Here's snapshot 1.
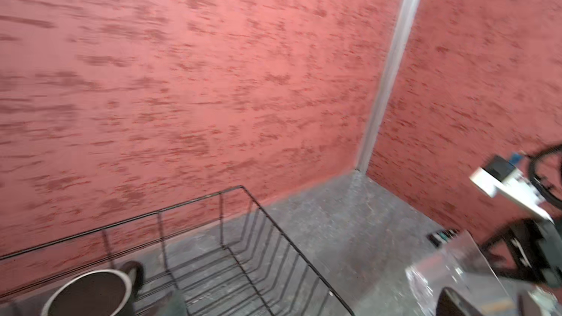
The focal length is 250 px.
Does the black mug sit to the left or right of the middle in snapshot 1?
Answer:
left
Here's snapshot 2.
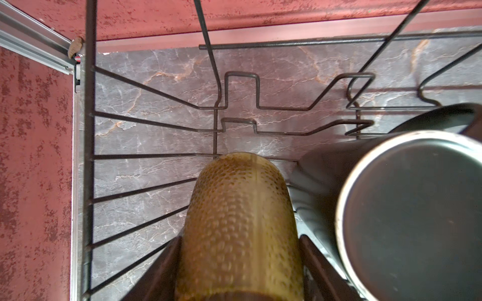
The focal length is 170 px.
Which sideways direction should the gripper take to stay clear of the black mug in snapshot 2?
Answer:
left
